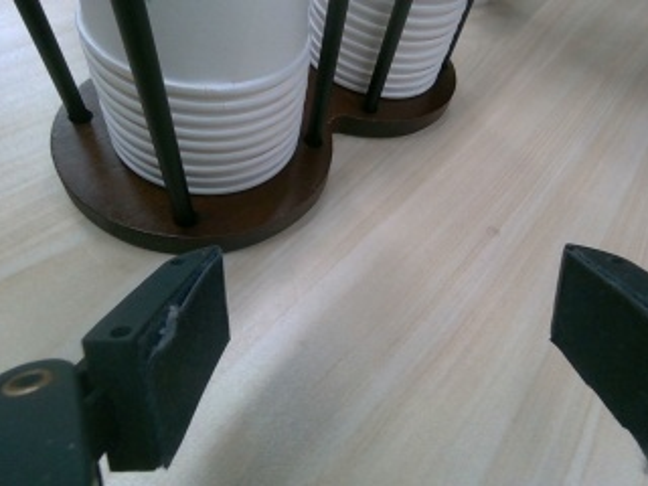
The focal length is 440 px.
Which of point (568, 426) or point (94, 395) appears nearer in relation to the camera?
point (94, 395)

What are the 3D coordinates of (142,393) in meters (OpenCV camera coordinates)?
(-0.026, 0.022, 0.064)

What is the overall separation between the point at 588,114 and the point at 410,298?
0.636ft

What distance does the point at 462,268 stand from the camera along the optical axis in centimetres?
17.8

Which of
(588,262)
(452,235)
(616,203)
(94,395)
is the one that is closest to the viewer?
(94,395)

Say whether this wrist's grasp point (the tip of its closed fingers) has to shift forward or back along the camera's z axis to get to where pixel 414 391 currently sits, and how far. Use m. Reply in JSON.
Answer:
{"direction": "forward", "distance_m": 0.033}

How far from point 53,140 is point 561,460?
211 millimetres

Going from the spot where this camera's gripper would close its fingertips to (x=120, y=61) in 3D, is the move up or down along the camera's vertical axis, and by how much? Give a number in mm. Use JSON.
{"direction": "up", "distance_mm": 59}

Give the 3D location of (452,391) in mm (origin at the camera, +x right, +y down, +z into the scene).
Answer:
(44, 51, 148)

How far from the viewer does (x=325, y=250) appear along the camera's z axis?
17.2 centimetres

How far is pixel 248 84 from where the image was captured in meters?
0.133

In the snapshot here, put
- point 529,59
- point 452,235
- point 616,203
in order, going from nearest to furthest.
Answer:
point 452,235 → point 616,203 → point 529,59

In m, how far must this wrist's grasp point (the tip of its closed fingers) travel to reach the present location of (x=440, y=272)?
0.070

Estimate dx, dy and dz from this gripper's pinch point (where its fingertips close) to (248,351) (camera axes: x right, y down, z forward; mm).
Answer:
(-41, 28, 32)

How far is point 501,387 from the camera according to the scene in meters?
0.151

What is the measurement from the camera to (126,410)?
2.55 inches

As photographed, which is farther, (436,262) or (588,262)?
(436,262)

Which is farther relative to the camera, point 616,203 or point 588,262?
point 616,203

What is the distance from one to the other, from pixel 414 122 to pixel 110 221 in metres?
0.142

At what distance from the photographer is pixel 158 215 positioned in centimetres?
15.7

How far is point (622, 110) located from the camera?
0.903ft

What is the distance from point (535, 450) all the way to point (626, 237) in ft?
0.409

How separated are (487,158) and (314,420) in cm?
15.6

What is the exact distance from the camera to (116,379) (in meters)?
0.064

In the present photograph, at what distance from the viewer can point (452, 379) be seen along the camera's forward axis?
0.150 m

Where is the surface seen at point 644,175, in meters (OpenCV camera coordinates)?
(0.183, -0.039, 0.238)

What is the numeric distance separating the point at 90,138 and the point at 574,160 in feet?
0.771
